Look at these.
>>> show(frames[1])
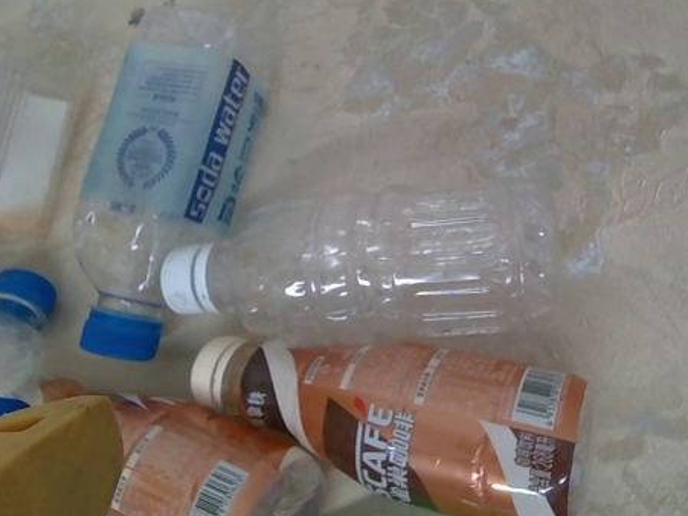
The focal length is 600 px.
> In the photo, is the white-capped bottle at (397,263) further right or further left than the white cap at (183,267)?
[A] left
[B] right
B
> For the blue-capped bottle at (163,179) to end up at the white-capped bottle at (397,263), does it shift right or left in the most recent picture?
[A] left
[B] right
B
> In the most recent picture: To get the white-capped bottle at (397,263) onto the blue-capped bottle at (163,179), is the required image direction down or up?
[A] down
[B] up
B
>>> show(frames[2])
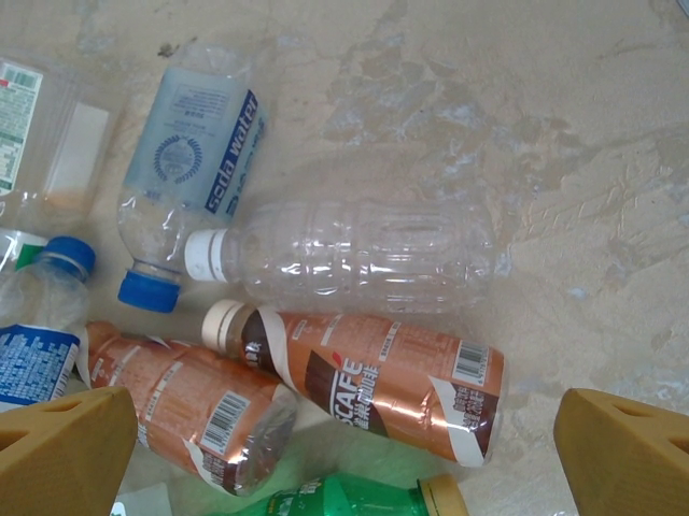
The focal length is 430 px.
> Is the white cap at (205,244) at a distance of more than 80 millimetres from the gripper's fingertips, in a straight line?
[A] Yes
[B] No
A
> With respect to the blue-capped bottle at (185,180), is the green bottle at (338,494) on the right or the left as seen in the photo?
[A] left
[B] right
B
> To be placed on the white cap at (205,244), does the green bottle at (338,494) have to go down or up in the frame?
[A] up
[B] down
A
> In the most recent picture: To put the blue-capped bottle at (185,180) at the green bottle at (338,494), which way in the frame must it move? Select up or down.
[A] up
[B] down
B
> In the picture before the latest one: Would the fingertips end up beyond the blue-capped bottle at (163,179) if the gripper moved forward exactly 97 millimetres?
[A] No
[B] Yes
A
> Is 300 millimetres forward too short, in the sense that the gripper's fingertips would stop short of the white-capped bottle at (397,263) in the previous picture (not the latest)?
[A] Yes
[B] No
B
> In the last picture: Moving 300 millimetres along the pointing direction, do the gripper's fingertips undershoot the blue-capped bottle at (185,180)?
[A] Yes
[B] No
B
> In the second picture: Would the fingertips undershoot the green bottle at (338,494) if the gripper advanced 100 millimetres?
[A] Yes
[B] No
B
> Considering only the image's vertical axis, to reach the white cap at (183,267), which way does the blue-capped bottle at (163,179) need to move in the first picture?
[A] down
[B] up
A
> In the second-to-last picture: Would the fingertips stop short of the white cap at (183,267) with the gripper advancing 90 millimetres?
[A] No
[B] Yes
B
